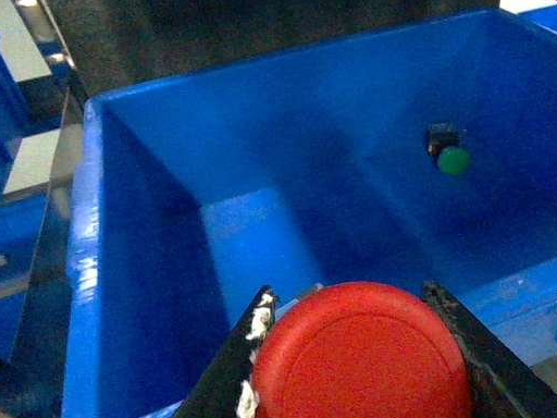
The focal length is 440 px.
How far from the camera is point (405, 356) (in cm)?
7.1

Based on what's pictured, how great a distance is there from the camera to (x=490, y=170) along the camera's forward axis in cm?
52.1

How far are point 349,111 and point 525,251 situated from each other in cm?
24.3

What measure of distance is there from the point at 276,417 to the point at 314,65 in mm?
428

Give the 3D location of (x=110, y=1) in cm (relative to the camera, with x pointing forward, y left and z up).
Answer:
(38.7, 14.4, 17.9)

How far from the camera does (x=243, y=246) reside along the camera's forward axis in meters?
0.48

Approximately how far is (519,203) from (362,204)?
6.96 inches

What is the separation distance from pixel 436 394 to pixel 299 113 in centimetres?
43.9

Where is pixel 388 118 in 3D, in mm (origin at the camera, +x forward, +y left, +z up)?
(528, -135, 111)

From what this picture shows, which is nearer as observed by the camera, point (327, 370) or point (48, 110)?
point (327, 370)

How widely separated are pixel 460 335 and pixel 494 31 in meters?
0.51

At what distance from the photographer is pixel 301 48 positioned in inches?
17.64

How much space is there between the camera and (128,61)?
1.376 ft

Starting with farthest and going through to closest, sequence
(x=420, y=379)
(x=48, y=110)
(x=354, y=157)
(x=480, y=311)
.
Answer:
(x=48, y=110) > (x=354, y=157) > (x=480, y=311) > (x=420, y=379)

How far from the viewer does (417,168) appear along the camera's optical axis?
0.54 metres

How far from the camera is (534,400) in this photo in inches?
2.49

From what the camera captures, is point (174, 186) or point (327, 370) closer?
point (327, 370)

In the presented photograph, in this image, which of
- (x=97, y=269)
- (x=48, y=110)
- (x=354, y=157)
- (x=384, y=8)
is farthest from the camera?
(x=48, y=110)

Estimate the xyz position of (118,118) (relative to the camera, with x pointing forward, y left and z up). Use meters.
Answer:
(0.427, 0.151, 0.086)

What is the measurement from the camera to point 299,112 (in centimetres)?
48.6

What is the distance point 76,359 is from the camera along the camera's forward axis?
0.22 m

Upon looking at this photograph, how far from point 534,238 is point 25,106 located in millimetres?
822

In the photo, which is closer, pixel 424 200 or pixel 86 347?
pixel 86 347
